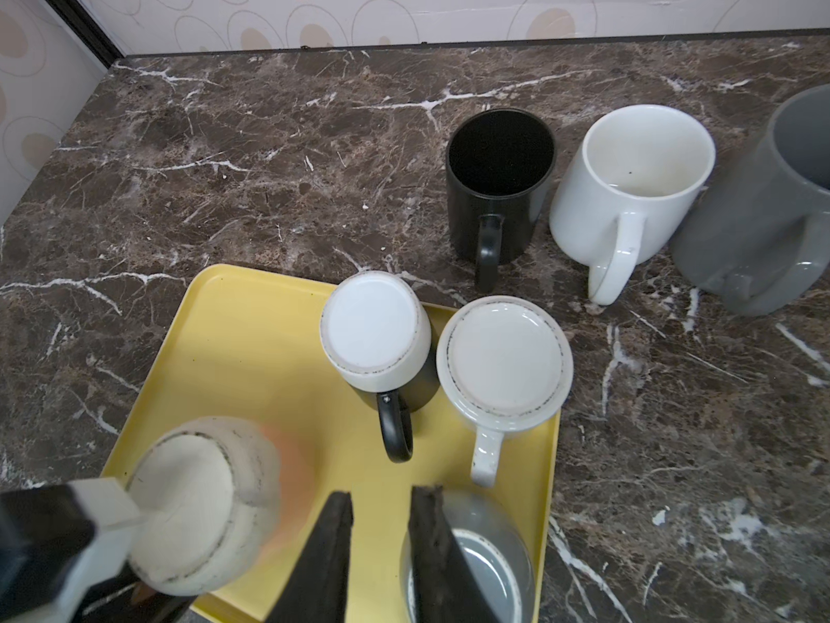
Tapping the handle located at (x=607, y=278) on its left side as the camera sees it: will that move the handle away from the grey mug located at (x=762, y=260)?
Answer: no
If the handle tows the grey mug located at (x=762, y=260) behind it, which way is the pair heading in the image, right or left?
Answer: left
